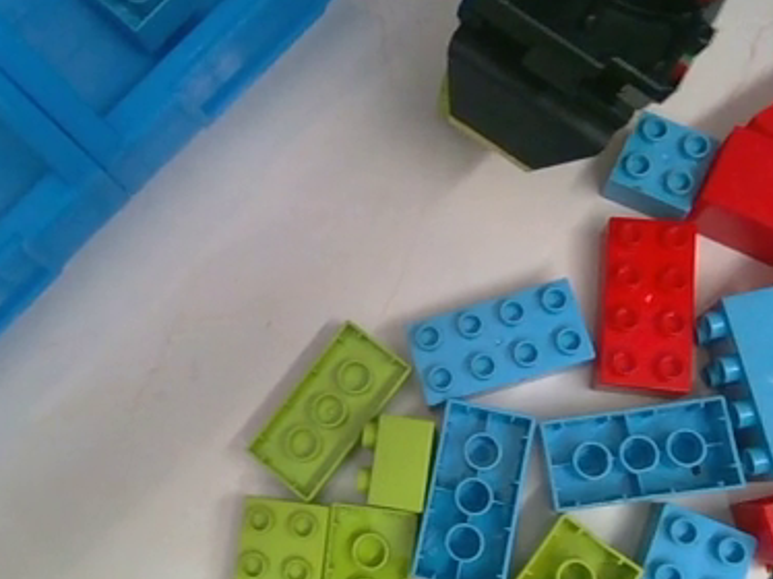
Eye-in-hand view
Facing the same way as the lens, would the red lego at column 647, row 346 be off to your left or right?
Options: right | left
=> right
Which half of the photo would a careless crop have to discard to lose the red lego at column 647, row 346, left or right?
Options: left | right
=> right
